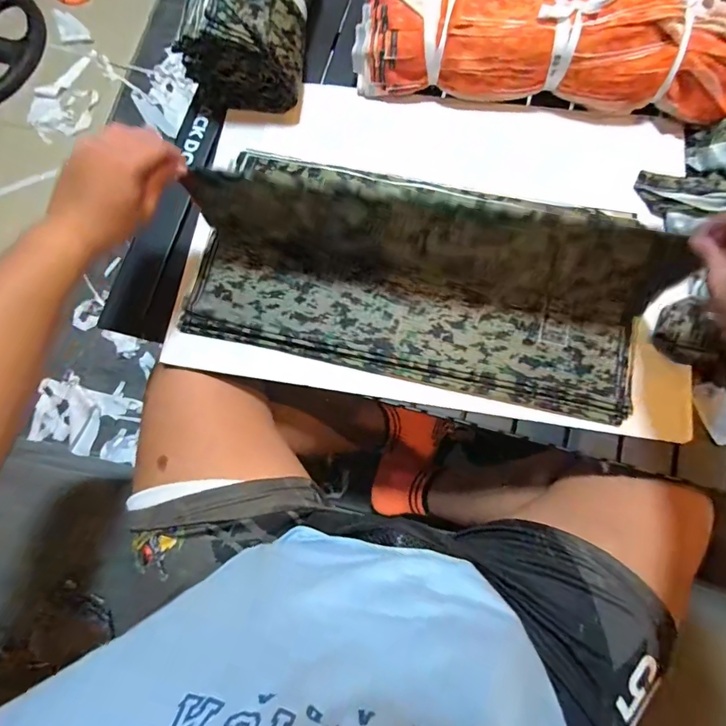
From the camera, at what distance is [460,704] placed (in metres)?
0.243

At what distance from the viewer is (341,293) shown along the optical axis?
0.537m

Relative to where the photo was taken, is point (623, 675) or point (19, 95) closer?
point (623, 675)

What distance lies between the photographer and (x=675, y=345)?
1.683 ft

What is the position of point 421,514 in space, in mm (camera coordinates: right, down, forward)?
(99, 257, 779)

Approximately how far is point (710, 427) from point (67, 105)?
1.549 meters

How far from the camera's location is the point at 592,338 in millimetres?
520

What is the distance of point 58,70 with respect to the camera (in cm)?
120.6

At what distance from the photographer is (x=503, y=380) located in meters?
0.503

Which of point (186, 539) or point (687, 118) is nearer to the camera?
point (186, 539)

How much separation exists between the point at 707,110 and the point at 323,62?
0.515 metres

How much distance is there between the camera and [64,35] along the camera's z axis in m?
1.159

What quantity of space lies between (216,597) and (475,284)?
39.8 centimetres

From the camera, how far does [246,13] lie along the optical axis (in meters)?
0.483

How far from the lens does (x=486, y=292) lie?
521mm

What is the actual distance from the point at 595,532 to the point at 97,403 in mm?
980

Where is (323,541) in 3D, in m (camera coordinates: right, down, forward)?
(-0.038, 0.164, 0.424)

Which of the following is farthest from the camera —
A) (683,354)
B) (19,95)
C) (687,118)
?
(19,95)

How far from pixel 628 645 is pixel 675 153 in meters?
0.579

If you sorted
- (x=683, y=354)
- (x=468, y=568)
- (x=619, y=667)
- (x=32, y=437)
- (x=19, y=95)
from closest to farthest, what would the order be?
(x=468, y=568) < (x=619, y=667) < (x=683, y=354) < (x=32, y=437) < (x=19, y=95)

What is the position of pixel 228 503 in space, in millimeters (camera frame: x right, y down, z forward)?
(-144, 147, 479)

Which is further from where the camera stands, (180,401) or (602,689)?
(180,401)

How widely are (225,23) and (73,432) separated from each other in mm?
878
